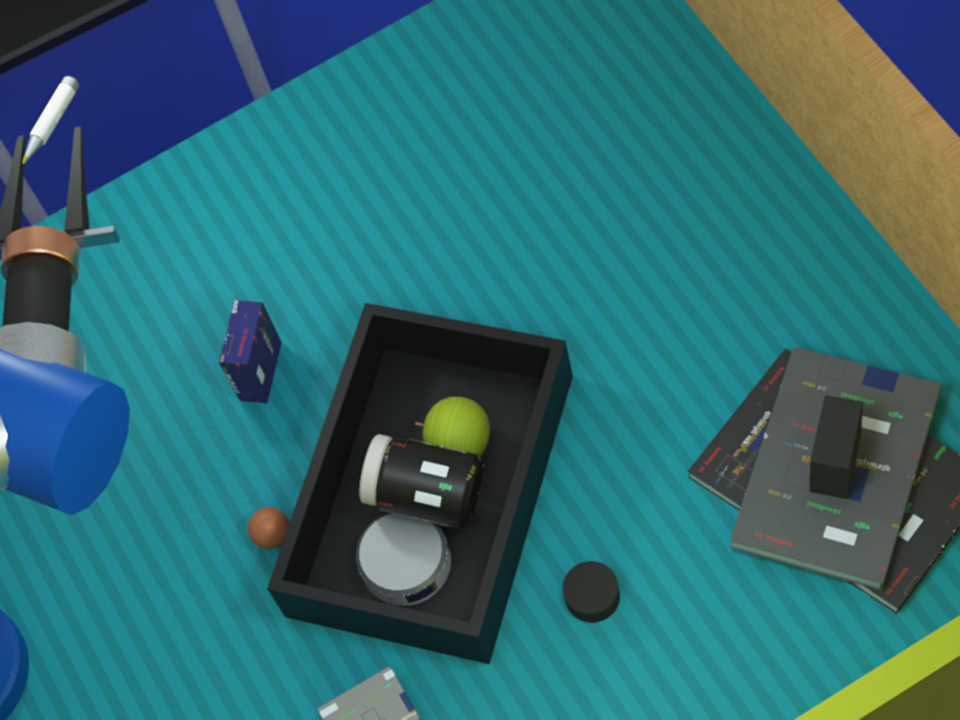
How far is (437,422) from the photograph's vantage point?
1.911 metres

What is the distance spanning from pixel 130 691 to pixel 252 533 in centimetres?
18.3

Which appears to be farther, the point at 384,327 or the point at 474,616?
the point at 384,327

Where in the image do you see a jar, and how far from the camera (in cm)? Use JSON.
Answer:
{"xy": [421, 480], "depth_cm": 185.3}

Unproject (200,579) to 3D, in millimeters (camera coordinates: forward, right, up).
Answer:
(1943, -265, -208)

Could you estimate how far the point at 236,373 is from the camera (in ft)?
6.453

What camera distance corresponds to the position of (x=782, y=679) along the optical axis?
182.2 centimetres

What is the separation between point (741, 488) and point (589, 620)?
7.37 inches

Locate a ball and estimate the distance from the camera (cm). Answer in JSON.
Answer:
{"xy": [268, 527], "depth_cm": 191.6}

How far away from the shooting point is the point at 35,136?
1.777 metres

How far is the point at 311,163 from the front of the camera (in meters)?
2.143

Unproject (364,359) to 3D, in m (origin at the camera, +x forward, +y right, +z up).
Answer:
(1.965, -0.111, 0.000)

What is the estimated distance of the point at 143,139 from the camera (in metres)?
3.197

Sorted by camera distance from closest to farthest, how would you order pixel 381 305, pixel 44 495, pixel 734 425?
pixel 44 495 → pixel 734 425 → pixel 381 305

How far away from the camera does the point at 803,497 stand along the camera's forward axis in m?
1.863

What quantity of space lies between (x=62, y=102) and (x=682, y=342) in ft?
2.066

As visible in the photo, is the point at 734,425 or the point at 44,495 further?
the point at 734,425

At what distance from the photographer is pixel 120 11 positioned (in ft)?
9.033

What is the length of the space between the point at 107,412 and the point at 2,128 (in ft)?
5.747
